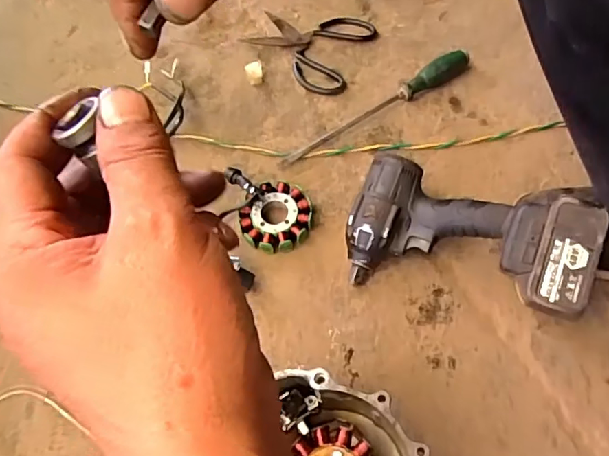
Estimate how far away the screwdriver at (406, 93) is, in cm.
69.5
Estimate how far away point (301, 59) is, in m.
0.76
